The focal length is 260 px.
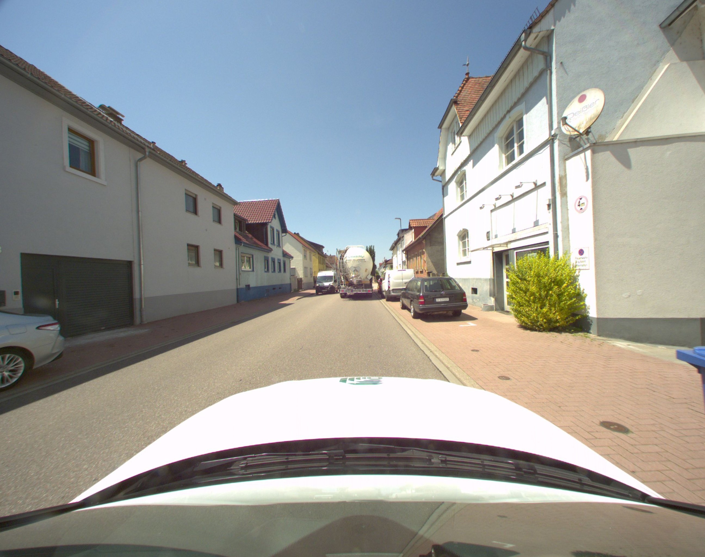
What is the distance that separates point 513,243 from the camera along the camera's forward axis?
28.7 ft

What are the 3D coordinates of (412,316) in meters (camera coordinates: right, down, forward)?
(1.99, 1.40, 9.60)

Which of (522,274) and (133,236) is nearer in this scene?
(522,274)

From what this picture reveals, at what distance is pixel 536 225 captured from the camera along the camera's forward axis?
24.8 feet

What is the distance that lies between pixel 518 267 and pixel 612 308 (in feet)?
6.70

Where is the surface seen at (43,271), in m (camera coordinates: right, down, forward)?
(-8.61, -0.15, 7.24)

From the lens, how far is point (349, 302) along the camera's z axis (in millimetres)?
17082

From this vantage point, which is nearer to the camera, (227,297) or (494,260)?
(494,260)

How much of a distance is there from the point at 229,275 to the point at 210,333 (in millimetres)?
10133

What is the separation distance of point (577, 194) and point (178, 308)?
50.2 feet

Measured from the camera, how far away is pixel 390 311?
12023 millimetres

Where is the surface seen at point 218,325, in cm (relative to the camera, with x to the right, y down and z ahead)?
(-520, 177, 985)

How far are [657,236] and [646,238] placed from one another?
20cm

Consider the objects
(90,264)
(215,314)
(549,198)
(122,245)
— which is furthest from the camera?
(215,314)

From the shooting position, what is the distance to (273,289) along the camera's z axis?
2656cm

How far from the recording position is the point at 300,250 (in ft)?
131

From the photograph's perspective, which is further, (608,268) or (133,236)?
(133,236)

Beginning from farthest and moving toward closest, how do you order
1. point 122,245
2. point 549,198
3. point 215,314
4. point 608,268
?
point 215,314, point 122,245, point 549,198, point 608,268

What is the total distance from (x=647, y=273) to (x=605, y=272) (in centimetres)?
84

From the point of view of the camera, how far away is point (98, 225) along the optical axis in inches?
342

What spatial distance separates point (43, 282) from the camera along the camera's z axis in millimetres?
7244

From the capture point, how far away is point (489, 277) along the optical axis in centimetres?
1043

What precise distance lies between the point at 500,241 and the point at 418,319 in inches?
160
